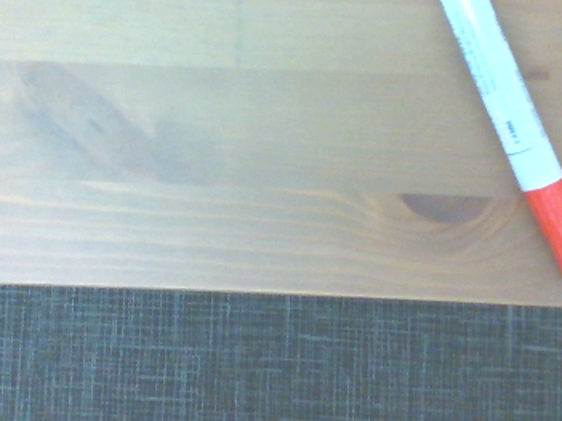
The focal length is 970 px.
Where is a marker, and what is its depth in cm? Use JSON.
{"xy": [513, 109], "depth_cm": 34.8}
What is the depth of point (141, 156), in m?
0.366
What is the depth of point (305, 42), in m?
0.367
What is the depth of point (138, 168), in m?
0.366
